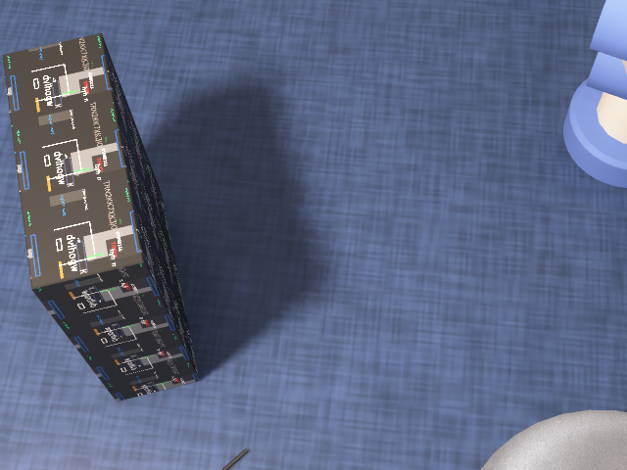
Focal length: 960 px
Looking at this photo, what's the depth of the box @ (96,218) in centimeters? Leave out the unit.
54.9
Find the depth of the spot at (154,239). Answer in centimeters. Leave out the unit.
63.1
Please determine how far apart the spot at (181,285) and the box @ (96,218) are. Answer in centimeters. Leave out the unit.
21.7
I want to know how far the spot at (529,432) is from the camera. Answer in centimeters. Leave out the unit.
67.8
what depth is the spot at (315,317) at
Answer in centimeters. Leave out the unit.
74.3
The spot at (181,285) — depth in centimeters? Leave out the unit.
76.0
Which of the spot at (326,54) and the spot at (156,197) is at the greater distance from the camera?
spot at (326,54)
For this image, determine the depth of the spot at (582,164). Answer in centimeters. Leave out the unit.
78.3
